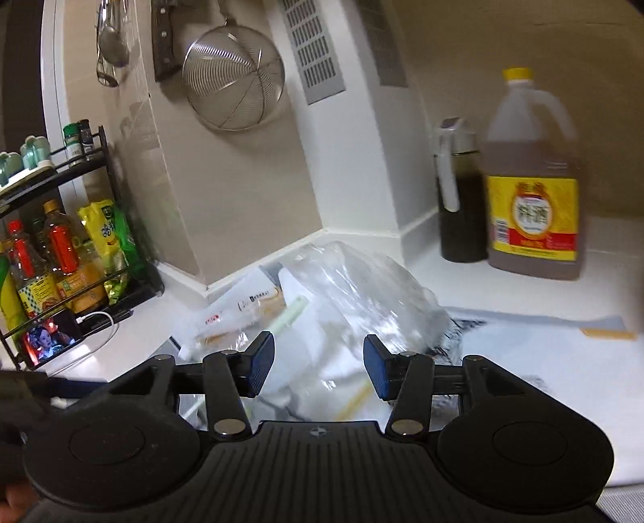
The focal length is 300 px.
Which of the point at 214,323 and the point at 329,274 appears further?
the point at 214,323

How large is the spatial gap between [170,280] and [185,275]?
0.09 m

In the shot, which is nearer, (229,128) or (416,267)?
(229,128)

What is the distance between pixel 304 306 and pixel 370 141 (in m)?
0.24

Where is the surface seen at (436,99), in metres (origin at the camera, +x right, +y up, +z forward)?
(0.187, 0.272, 0.402)

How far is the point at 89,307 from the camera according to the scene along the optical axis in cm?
49.3

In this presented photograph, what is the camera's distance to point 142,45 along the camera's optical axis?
0.860 feet

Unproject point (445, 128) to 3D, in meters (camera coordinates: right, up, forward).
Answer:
(0.165, 0.186, 0.341)

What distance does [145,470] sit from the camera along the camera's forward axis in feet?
0.13

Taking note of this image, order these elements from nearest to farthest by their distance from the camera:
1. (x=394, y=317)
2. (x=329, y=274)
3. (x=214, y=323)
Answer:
1. (x=394, y=317)
2. (x=329, y=274)
3. (x=214, y=323)

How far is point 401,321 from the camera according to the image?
0.725 ft

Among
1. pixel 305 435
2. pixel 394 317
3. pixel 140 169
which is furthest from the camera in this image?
pixel 140 169

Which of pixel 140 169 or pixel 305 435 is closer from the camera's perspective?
pixel 305 435

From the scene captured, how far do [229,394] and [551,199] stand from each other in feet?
1.15

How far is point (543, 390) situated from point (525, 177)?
234mm

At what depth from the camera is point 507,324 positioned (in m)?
0.22

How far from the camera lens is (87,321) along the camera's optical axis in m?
0.48

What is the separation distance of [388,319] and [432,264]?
9.08 inches

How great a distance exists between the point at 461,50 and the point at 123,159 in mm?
651

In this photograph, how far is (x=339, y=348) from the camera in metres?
0.24

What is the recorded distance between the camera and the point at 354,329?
226 millimetres

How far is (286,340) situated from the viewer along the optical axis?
263 millimetres

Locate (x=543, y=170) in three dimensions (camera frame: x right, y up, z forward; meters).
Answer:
(0.245, 0.109, 0.250)
